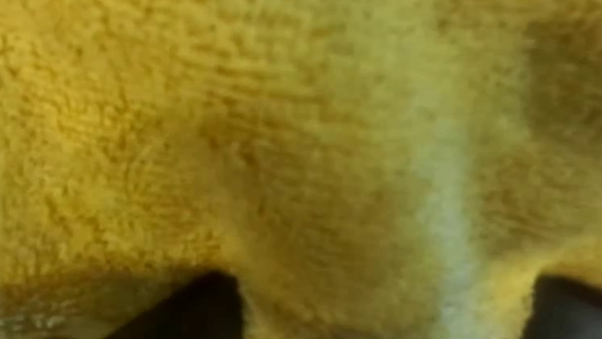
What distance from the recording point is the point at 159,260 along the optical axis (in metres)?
0.132

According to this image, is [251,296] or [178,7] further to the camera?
[251,296]

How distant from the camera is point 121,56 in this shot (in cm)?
11.1

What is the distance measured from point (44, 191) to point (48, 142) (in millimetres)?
11

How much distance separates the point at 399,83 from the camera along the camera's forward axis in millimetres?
114

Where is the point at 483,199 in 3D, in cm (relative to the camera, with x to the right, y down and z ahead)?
(3.8, 0.6, 12.6)

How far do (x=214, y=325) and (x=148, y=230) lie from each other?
0.026 m

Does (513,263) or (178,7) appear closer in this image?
(178,7)

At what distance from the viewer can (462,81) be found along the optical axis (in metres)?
0.116

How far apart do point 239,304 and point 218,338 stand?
1.1 cm

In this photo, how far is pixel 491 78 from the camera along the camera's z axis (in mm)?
118

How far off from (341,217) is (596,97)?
0.054 metres

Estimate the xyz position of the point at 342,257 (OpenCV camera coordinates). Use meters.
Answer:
(0.009, 0.019, 0.130)

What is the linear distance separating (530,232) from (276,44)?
0.067m

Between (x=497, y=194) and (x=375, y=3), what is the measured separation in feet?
0.156

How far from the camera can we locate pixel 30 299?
131mm

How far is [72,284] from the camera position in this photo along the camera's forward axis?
131 millimetres

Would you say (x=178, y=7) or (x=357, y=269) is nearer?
(x=178, y=7)

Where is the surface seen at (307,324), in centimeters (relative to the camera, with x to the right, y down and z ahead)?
(0.1, 3.7, 13.9)

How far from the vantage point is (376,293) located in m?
0.135

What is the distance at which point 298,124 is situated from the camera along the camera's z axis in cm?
11.6
